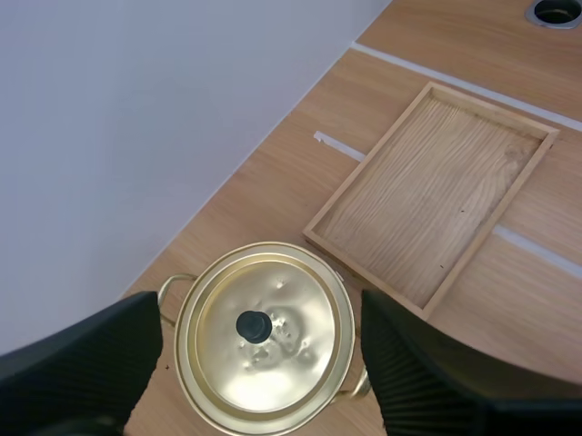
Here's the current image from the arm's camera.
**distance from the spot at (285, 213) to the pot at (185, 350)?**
Approx. 197 mm

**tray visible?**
Yes

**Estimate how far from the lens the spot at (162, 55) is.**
Approx. 324 mm

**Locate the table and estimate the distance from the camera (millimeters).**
(536, 272), 353 mm

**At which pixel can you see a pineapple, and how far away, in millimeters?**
Pineapple not visible

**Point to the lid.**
(291, 350)

